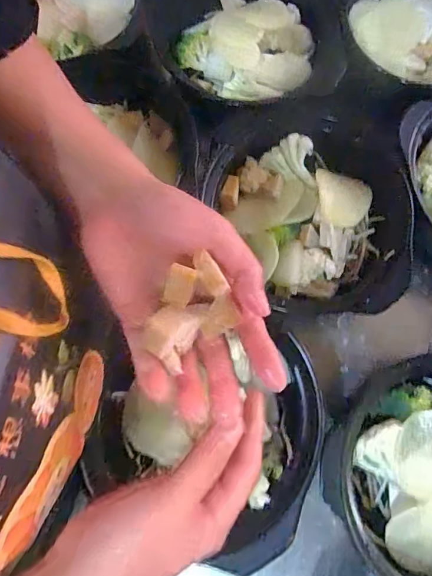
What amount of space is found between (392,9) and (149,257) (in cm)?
41.5

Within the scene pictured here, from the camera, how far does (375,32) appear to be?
43.5 centimetres

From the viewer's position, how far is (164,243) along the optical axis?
254 mm

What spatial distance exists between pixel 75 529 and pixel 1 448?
0.092 meters

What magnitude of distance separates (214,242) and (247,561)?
22.0 centimetres

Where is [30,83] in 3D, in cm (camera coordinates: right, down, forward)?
(-11.1, -12.4, 26.8)

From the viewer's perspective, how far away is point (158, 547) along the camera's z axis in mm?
252

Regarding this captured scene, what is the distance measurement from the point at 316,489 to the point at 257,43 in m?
0.422

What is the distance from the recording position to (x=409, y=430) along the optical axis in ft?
1.198

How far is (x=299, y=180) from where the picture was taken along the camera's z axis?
41.8cm

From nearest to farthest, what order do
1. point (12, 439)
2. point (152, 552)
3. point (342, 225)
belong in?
point (12, 439) → point (152, 552) → point (342, 225)

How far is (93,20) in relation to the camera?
0.437m

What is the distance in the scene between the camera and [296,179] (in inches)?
16.48

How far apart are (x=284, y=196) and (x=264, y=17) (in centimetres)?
19.3

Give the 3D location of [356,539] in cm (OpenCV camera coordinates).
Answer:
(11.8, 20.2, 40.3)

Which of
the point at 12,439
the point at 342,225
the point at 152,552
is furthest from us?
the point at 342,225

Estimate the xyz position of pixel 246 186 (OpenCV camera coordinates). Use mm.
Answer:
(29, -98, 423)

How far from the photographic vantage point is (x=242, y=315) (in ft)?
0.879

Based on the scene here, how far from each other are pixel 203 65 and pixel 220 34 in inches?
1.47

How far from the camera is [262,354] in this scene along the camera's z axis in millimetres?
269

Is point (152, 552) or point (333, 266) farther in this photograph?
point (333, 266)

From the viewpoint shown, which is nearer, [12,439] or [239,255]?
[12,439]

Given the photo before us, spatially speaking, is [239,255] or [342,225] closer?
[239,255]
